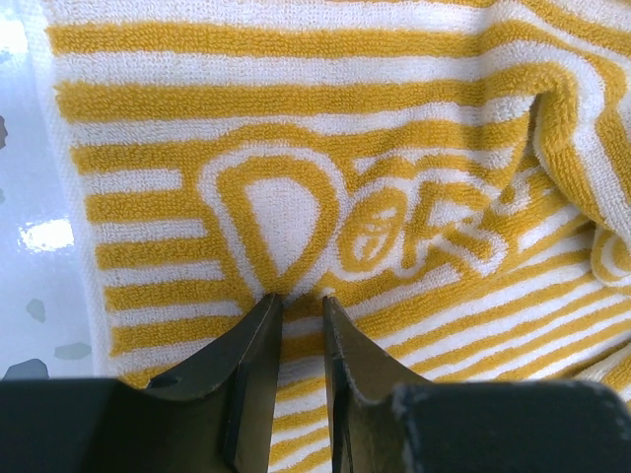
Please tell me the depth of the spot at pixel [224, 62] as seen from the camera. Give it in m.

About 0.118 m.

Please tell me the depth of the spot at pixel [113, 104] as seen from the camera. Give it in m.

About 0.112 m.

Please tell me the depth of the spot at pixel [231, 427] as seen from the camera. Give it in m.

About 0.074 m.

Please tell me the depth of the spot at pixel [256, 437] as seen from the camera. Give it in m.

About 0.103 m.

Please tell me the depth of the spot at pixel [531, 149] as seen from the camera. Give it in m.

About 0.162 m.

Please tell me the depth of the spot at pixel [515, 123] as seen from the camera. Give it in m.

About 0.145 m.

